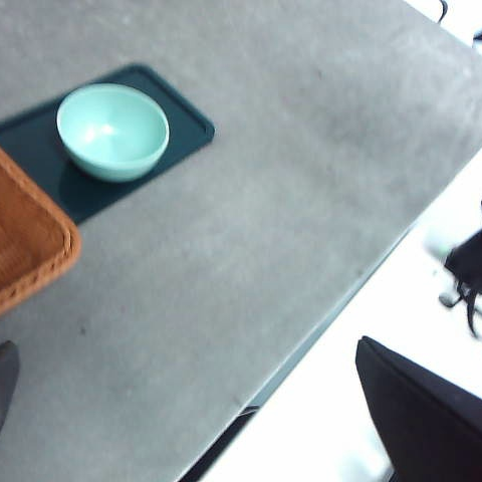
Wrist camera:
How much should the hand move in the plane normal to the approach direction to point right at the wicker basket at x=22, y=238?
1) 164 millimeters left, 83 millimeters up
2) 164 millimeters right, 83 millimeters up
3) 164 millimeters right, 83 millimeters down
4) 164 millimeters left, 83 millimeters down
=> 4
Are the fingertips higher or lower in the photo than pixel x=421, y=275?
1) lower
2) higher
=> 1
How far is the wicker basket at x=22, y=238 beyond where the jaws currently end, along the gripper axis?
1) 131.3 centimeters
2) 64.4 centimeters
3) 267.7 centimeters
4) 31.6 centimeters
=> 4
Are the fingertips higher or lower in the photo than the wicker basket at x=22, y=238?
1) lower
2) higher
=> 1
